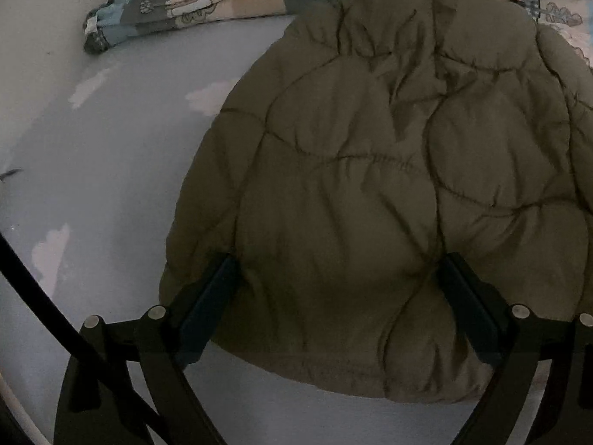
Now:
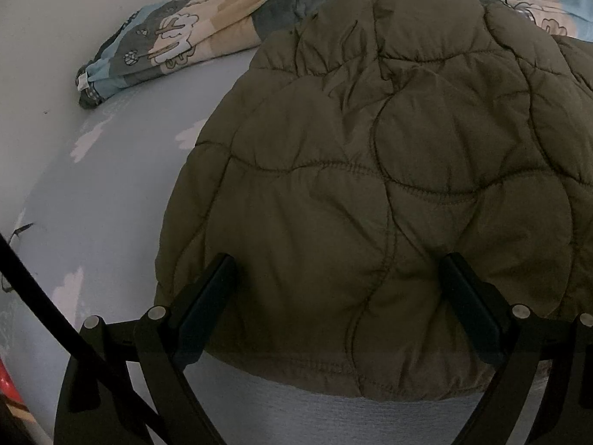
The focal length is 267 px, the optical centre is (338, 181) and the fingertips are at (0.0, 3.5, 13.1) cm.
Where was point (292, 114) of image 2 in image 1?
[340, 96]
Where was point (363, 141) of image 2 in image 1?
[417, 141]
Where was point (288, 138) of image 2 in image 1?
[335, 121]
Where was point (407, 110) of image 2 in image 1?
[462, 116]
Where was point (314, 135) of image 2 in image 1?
[365, 124]
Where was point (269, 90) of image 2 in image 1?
[310, 64]
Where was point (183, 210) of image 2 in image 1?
[207, 185]
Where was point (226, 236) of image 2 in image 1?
[262, 223]
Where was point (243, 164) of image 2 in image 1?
[282, 143]
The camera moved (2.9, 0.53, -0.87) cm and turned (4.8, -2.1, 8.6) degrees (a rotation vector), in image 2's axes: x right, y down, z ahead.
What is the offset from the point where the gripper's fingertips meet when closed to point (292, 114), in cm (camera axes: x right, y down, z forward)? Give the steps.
In image 1: (340, 96)
Lens distortion: small
With the camera's turn undone = (340, 96) rotated by (-4.8, 2.1, -8.6) degrees = (339, 120)
Parallax in x = 339 - 292 = 47 px
Pixels from centre = 339 - 338 = 1 px
Depth = (focal length * move right - pixels from centre * move ahead) / parallax = (267 * 2.9 - 1 * (-0.87)) / 47 = (774.3 - (-0.87)) / 47 = 775.17 / 47 = 16.5 cm
Right of the camera ≈ -2.9 cm
Down from the camera ≈ -4.3 cm
From the fingertips = (right, down, depth) - fingertips = (-2.9, -4.3, 16.5) - (0.0, 3.5, 13.1) = (-2.9, -7.8, 3.4) cm
If I closed now, would that point be between the fingertips? no
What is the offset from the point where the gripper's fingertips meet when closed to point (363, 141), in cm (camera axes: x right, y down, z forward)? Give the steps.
In image 1: (417, 141)
Lens distortion: small
With the camera's turn undone = (417, 141) rotated by (-4.8, 2.1, -8.6) degrees = (422, 151)
Parallax in x = 422 - 363 = 59 px
Pixels from centre = 422 - 338 = 84 px
Depth = (focal length * move right - pixels from centre * move ahead) / parallax = (267 * 2.9 - 84 * (-0.87)) / 59 = (774.3 - (-73.08)) / 59 = 847.38 / 59 = 14.4 cm
Right of the camera = (x - centre x) * depth / focal length = (363 - 338) * 14.4 / 267 = 1.3 cm
Down from the camera = (y - centre y) * depth / focal length = (141 - 181) * 14.4 / 267 = -2.2 cm
From the fingertips = (right, down, depth) - fingertips = (1.3, -2.2, 14.4) - (0.0, 3.5, 13.1) = (1.3, -5.7, 1.3) cm
If I closed now, would that point be between the fingertips? no
